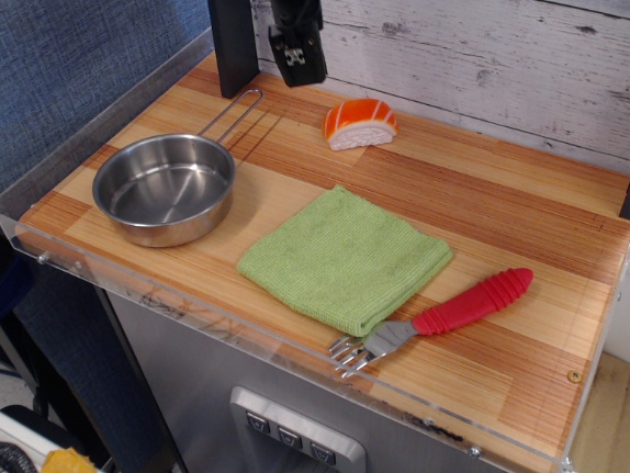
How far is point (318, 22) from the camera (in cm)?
46.5
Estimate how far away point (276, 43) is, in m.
0.389
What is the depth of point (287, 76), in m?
0.414
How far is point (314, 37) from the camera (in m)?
0.388
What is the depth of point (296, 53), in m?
0.385
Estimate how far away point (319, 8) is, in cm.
45.5
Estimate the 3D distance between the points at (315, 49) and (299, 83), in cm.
3.8
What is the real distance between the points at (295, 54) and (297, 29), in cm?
1.4
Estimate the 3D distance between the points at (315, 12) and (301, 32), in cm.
8.1
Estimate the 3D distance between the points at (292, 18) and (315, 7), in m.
0.089
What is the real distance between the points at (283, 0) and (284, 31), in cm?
1.9
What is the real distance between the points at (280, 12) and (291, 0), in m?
0.011
